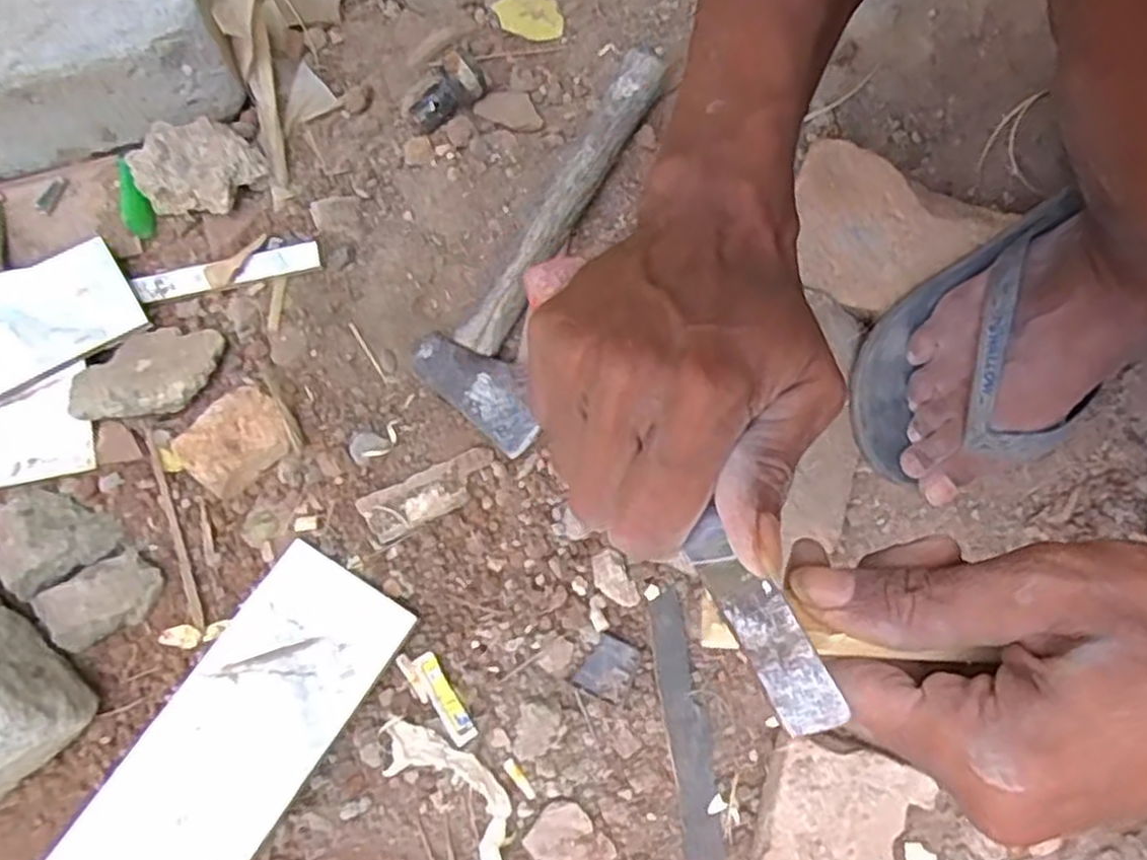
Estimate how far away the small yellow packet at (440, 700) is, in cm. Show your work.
Opposite edges: (417, 656), (468, 745)
Actual span ≈ 6.5 cm
Span in pixels = sqrt((468 - 417)^2 + (745 - 656)^2) = 103 px
Focal length ≈ 780 px
Distance from the camera = focal length * actual span / span in pixels = 780 * 6.5 / 103 = 49.2 cm
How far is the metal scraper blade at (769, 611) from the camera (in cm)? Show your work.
Opposite edges: (701, 514), (826, 733)
Actual span ≈ 6.7 cm
Span in pixels = sqrt((826 - 701)^2 + (733 - 514)^2) = 252 px
Distance from the camera = focal length * actual span / span in pixels = 780 * 6.7 / 252 = 20.7 cm
